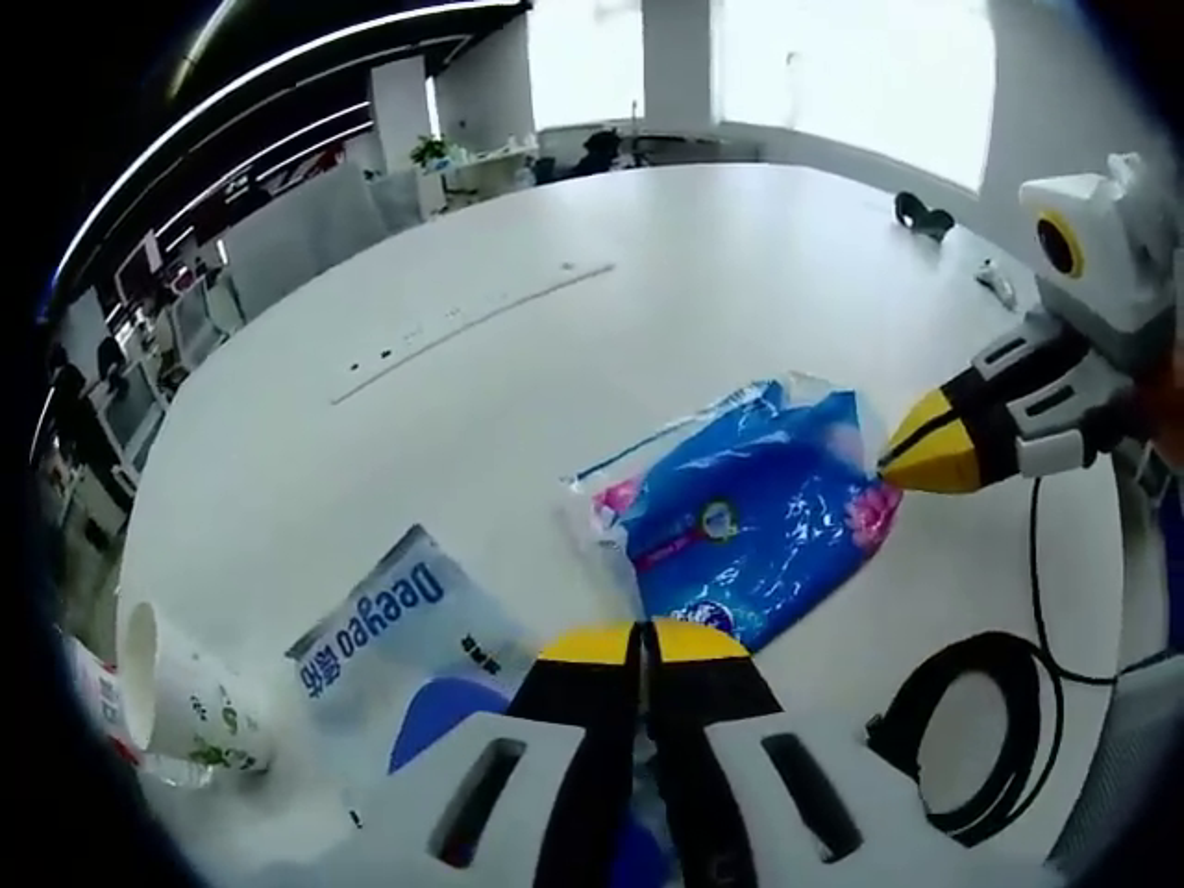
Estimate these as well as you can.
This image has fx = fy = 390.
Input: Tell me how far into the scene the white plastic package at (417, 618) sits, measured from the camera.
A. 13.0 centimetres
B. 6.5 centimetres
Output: A. 13.0 centimetres
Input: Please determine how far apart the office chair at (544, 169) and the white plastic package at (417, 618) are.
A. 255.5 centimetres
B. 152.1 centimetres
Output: A. 255.5 centimetres
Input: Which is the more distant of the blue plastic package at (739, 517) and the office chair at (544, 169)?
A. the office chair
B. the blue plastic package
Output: A. the office chair
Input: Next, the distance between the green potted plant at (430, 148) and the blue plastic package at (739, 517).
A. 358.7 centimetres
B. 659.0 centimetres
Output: A. 358.7 centimetres
